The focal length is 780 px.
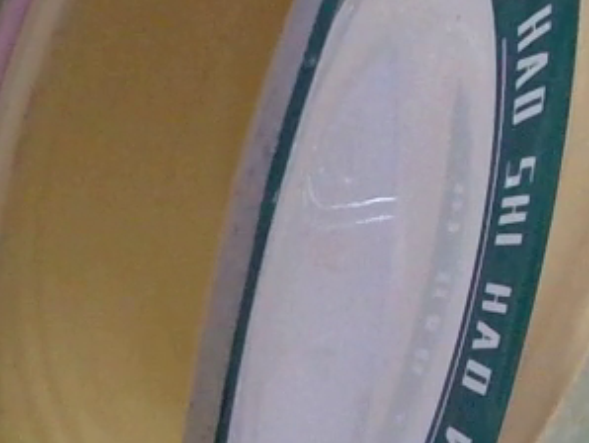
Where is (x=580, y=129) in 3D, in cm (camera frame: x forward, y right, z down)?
(21.5, 7.4, -2.4)

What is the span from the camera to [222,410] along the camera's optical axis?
0.233 ft

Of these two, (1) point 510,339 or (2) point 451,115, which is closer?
(2) point 451,115

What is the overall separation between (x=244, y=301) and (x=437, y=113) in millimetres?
120

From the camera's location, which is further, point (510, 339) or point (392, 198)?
point (510, 339)

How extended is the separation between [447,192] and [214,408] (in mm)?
135

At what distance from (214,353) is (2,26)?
6.9 centimetres

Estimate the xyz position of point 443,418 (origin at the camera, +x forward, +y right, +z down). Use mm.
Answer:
(207, 38, 50)

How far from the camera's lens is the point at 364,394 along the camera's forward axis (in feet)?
0.626

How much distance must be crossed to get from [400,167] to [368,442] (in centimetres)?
6.7

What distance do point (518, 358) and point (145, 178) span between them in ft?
0.419

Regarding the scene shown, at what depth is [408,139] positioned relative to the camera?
178 mm

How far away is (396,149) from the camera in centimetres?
17.6

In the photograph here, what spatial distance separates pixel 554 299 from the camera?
8.94 inches

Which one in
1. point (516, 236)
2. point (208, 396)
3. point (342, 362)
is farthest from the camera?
point (516, 236)

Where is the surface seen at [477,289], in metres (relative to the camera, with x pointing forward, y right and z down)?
(0.209, 0.046, 0.018)

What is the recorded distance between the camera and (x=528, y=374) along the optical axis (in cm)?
22.7

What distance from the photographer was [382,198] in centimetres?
17.9

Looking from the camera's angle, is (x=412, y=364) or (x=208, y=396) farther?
(x=412, y=364)

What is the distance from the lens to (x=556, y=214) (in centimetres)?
22.1

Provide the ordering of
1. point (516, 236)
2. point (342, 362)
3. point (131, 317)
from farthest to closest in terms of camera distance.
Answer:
point (516, 236) > point (342, 362) > point (131, 317)

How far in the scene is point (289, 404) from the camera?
0.167 m
